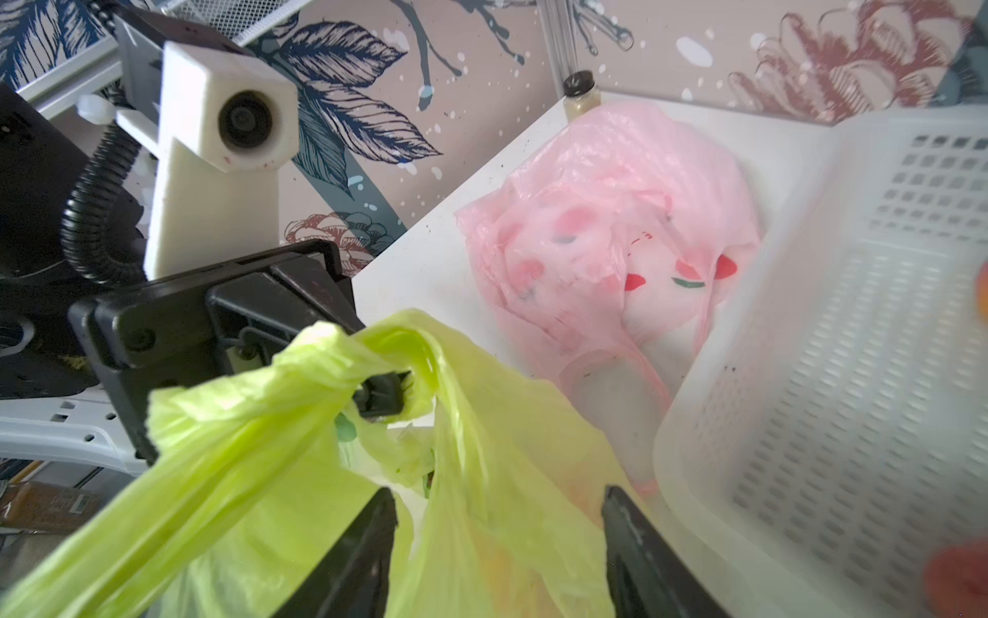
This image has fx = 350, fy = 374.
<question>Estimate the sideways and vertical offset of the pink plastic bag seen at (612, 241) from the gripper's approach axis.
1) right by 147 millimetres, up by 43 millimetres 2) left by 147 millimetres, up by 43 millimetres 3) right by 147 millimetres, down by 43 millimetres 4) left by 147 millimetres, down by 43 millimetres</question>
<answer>3) right by 147 millimetres, down by 43 millimetres</answer>
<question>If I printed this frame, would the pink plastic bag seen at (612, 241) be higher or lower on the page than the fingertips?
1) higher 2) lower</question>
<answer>1) higher</answer>
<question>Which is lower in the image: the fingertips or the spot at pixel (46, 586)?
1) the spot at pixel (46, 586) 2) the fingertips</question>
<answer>1) the spot at pixel (46, 586)</answer>
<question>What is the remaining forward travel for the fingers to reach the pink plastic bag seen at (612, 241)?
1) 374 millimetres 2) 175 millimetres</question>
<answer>1) 374 millimetres</answer>
